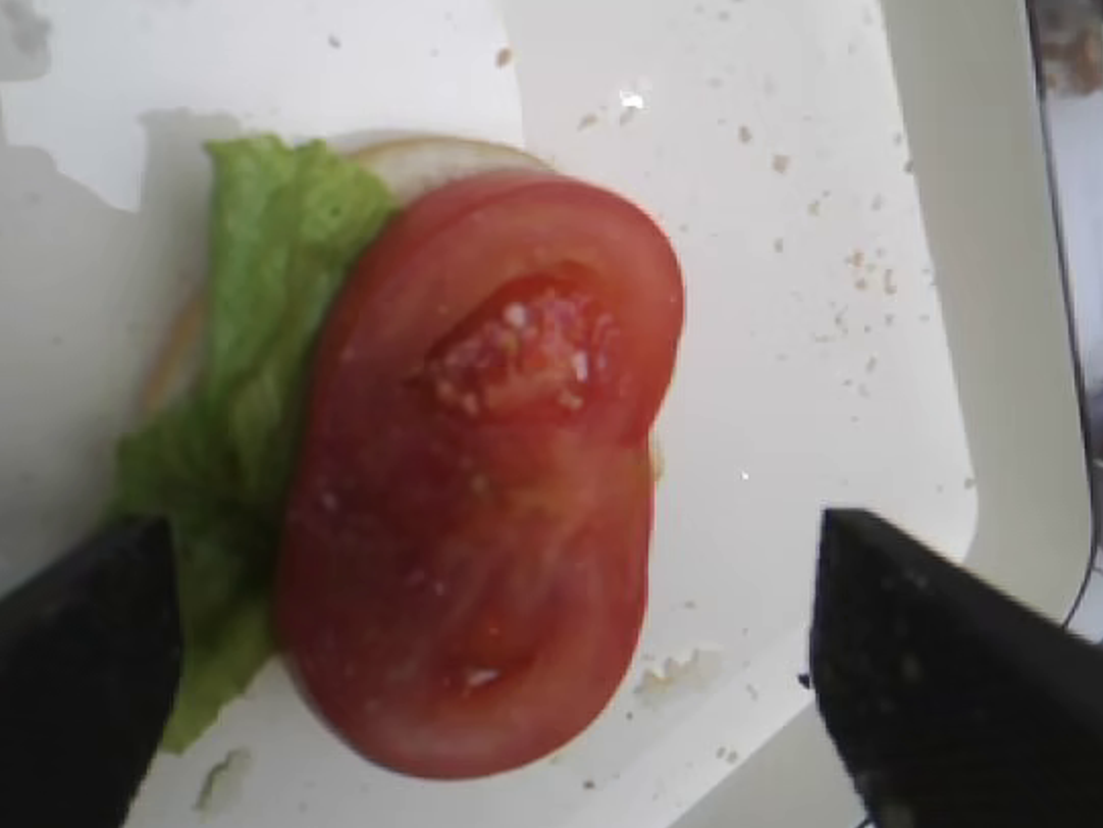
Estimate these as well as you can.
Input: If the camera were centred on the tomato slice located at 463,572 and should pan to centre the lettuce leaf located at 296,211, which pan direction would be an error, right or left?
a: right
b: left
Output: a
Input: With x set to the lettuce leaf located at 296,211's center column, would img[:, :x] contain the tomato slice located at 463,572's center?
a: no
b: yes
Output: a
